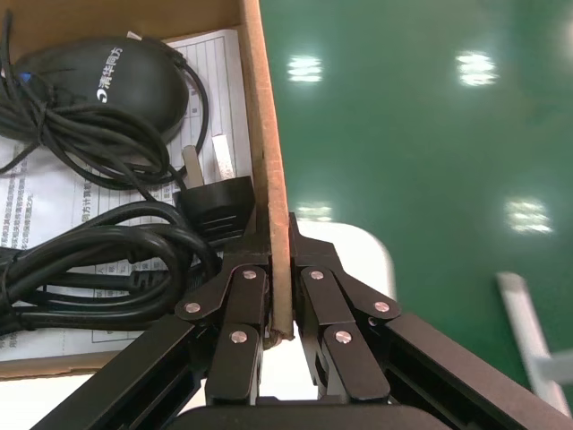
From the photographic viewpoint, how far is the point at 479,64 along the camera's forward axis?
1.402m

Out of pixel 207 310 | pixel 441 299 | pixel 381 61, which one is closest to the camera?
pixel 207 310

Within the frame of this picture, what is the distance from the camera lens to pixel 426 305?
41.59 inches

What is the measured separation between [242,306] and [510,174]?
134.7 centimetres

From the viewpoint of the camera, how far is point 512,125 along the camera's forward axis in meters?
1.316

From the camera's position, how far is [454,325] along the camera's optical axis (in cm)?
103.7

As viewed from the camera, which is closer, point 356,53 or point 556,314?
point 556,314

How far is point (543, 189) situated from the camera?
1.227 meters

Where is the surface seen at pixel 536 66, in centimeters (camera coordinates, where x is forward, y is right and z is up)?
(141.5, 85.8, 51.1)

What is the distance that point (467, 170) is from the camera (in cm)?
124.0

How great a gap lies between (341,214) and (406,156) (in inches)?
11.46

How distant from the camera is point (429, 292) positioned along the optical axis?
107.1 centimetres

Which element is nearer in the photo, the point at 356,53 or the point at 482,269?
the point at 482,269

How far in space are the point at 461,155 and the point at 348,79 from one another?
0.440m

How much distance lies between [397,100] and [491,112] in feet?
0.997

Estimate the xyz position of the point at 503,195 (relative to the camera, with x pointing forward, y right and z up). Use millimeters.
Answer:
(1212, 642, 57)

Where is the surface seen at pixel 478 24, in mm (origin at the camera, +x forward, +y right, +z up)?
(1468, 690, 688)

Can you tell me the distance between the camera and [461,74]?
1.380 m

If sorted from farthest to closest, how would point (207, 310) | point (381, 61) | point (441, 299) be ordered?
point (381, 61), point (441, 299), point (207, 310)

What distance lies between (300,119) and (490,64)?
2.304 feet

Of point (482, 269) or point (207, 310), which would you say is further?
point (482, 269)

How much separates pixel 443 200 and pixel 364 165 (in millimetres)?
251

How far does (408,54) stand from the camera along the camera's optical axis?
4.589ft
